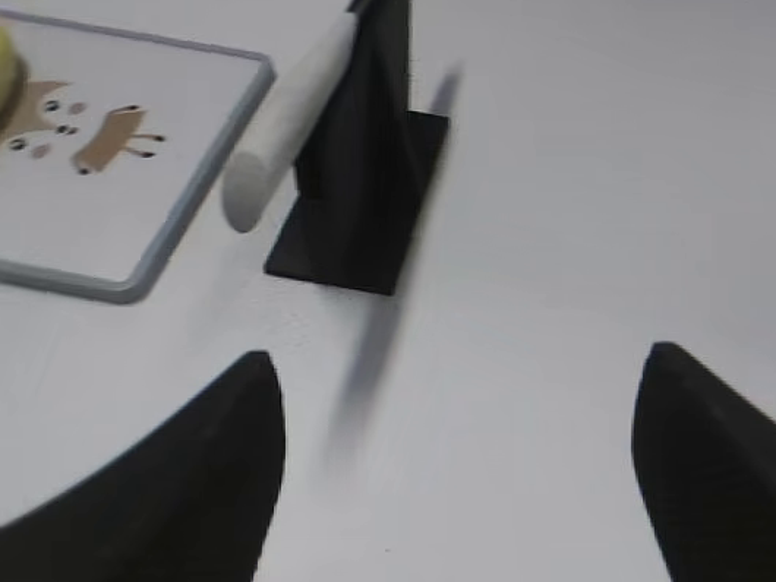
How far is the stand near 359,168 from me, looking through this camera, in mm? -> 400 mm
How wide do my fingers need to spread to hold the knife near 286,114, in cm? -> 2.2 cm
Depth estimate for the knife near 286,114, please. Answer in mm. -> 296 mm
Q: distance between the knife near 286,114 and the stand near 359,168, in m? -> 0.106 m
